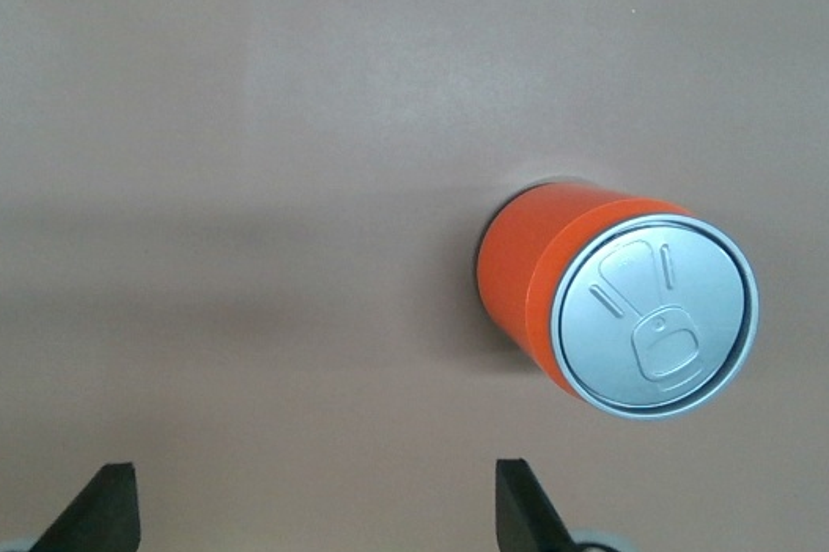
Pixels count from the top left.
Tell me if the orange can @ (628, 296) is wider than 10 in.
no
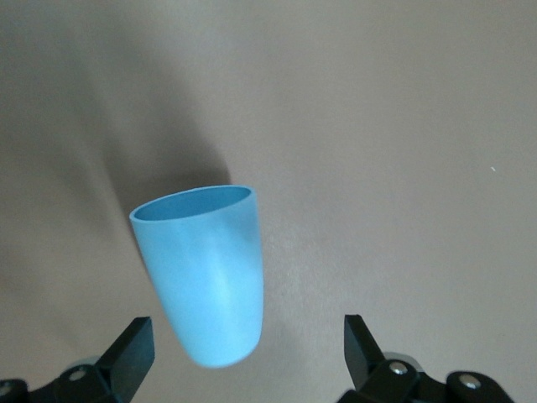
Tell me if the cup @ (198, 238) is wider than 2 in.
yes
